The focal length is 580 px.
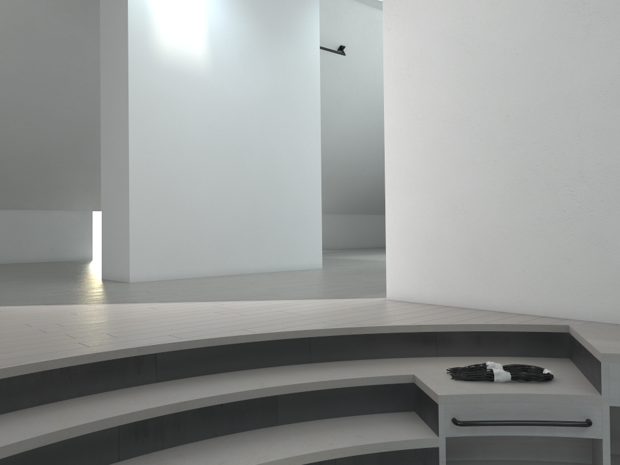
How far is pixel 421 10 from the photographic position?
3.93 meters

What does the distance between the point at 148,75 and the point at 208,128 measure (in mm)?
867

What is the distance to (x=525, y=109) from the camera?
3.38 metres

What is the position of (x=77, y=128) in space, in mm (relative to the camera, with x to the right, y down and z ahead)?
(-3591, -1601, 8931)

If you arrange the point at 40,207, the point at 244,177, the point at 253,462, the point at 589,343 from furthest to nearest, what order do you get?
the point at 40,207 > the point at 244,177 > the point at 589,343 > the point at 253,462

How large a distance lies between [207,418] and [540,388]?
1.41 meters

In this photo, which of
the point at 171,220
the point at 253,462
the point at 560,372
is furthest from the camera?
the point at 171,220

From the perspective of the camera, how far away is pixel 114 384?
2528 millimetres

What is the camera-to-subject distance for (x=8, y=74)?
766cm

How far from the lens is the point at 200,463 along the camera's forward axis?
2160mm

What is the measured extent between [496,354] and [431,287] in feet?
2.93

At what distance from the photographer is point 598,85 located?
3.07 m

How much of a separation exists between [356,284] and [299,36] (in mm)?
3625

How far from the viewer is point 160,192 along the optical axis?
6.08 metres

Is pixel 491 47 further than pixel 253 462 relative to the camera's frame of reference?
Yes

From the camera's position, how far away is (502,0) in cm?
348

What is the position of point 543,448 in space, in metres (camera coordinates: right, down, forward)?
(1.03, 0.95, 2.56)

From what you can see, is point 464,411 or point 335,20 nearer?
point 464,411

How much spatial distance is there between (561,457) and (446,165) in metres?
1.91

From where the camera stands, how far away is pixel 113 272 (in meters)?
6.13

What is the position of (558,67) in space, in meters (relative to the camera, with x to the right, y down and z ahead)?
(1.40, -0.93, 3.23)

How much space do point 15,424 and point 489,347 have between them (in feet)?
7.34

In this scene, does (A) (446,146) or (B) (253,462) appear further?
(A) (446,146)
